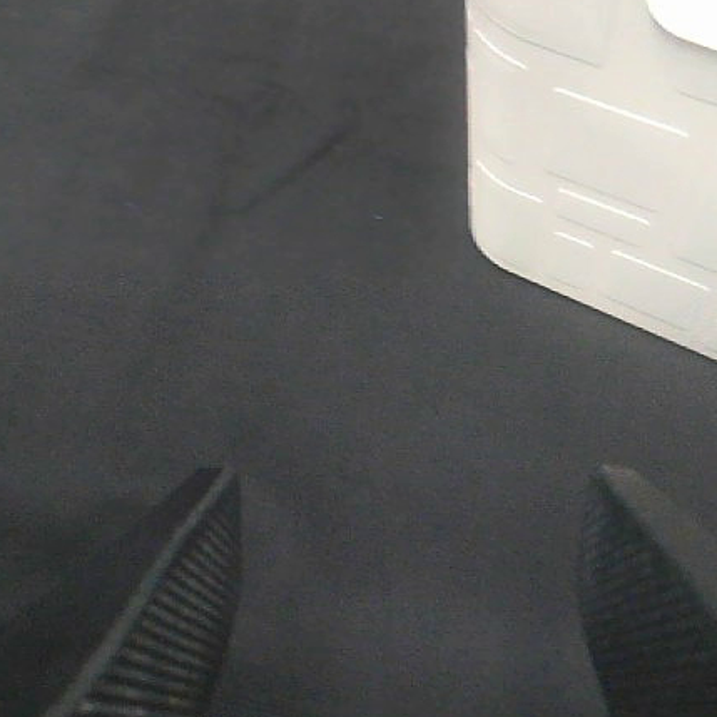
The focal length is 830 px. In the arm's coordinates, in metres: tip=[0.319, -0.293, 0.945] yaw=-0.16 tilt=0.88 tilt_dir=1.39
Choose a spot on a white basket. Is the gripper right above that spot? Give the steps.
White basket: at (677, 172)
Going straight down, the gripper lands at: (382, 685)
Offset right in the image ≈ 0.097 m
Offset up in the image ≈ 0.147 m
Image right, in the arm's axes = (cos(yaw), sin(yaw)) = (cos(-0.16), sin(-0.16)) = (0.987, -0.159)
Image up, in the arm's axes = (-sin(yaw), cos(yaw)) = (0.159, 0.987)
Move = offset right * image right + offset up * image up = 0.097 * (0.987, -0.159) + 0.147 * (0.159, 0.987) = (0.119, 0.130) m
New position = tip + move = (0.319, -0.293) + (0.119, 0.130) = (0.438, -0.163) m
Distance to move = sqrt(0.119^2 + 0.130^2) = 0.176 m
Lined up (within 0.02 m)? 0.176 >= 0.02, so no
